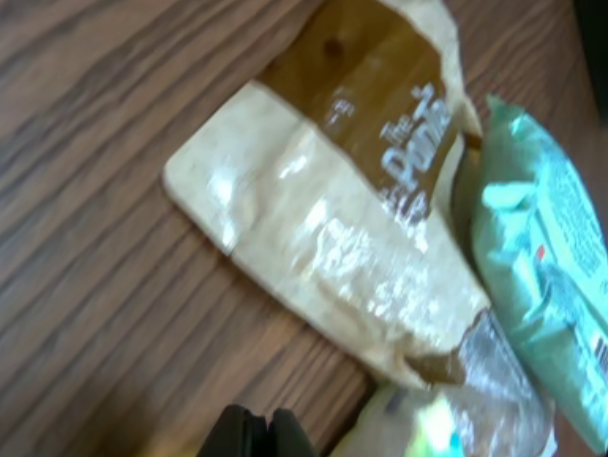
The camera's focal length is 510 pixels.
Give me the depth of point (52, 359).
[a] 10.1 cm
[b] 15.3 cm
[a] 10.1 cm
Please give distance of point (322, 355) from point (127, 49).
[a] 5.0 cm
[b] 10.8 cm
[b] 10.8 cm
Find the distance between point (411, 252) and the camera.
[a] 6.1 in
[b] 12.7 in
[a] 6.1 in
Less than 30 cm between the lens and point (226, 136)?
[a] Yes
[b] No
[a] Yes
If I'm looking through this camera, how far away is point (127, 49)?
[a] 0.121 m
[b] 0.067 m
[a] 0.121 m
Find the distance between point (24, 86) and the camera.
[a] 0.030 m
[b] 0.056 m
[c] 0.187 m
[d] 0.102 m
[d] 0.102 m
